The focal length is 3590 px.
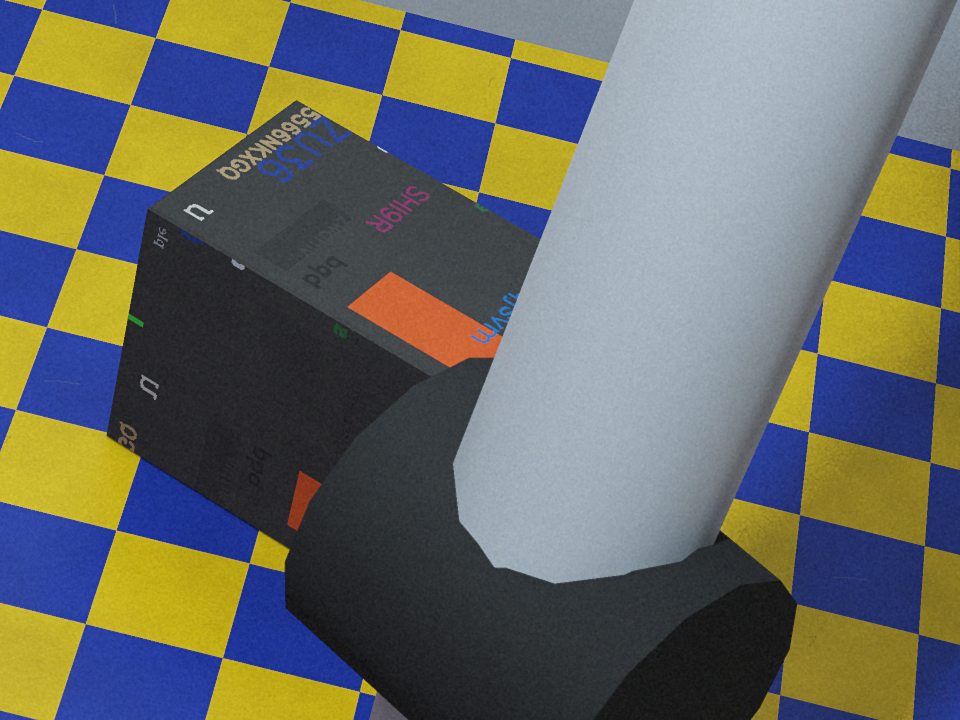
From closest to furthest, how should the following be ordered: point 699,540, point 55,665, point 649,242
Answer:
point 649,242 → point 699,540 → point 55,665

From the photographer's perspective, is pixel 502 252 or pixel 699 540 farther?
pixel 502 252

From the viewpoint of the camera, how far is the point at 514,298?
2.993 ft

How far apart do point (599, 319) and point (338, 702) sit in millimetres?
289

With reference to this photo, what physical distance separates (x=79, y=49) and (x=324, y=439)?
0.222m

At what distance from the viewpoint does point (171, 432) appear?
37.27 inches

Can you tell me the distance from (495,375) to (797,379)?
15.03 inches

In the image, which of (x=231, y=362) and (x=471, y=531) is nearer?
(x=471, y=531)

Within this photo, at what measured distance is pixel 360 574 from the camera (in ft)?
2.249

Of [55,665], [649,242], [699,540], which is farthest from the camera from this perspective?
[55,665]

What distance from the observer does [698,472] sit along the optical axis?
656 mm

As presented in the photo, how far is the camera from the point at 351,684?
0.912 m

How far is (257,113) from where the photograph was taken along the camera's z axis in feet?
3.550

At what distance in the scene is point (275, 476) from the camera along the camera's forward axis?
0.933m

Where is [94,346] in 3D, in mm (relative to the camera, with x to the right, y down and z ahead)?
(-106, -4, 989)

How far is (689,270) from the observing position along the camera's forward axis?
0.628 meters

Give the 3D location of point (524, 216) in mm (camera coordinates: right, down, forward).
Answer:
(13, -43, 1070)

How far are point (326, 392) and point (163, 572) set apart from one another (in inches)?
2.63

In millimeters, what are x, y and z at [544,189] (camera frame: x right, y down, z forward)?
(19, -51, 1082)

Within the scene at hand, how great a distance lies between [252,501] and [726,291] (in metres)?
0.332

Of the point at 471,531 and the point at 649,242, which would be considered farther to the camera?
the point at 471,531

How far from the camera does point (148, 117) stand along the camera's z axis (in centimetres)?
107.0
